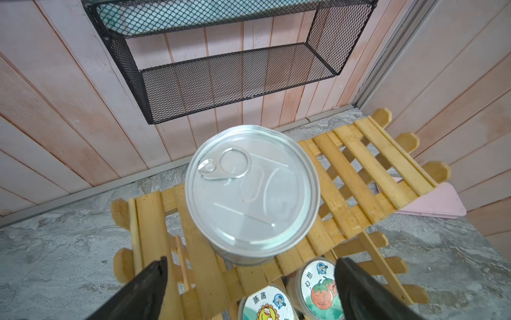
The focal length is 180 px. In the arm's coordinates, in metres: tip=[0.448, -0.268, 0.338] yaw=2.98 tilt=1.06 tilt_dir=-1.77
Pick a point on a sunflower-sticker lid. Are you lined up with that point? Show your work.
Sunflower-sticker lid: pixel (268, 304)
Spot straight below the gripper: (247, 272)
Gap right in the image ≈ 0.040 m
Gap up in the image ≈ -0.027 m
Image right, in the arm's axes = (cos(yaw), sin(yaw)) = (cos(2.98), sin(2.98)) = (-0.987, 0.161)
Image up, in the arm's axes = (-sin(yaw), cos(yaw)) = (-0.161, -0.987)
Move = gap right · image right + gap up · image up = 0.040 · (-0.987, 0.161) + (-0.027) · (-0.161, -0.987) = (-0.035, 0.033) m
Goal = tip + move = (0.448, -0.268) + (-0.035, 0.033) = (0.413, -0.235) m
Distance to move = √((-0.035)² + 0.033²) = 0.048 m
Lined up (within 0.02 m)? 0.048 ≥ 0.02, so no
